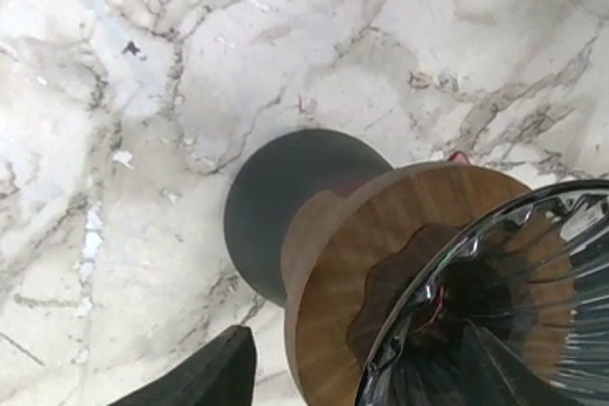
**Question:** How far forward, along the gripper's axis, is the marble at [88, 32] from the tips of the jaws? Reply in plain English.
**Answer:** 16.3 centimetres ahead.

**Question:** Could you work out how far sideways the hand needs to shift to line up with the marble at [88, 32]? Reply in plain English.
**Answer:** Maybe 11.8 centimetres left.

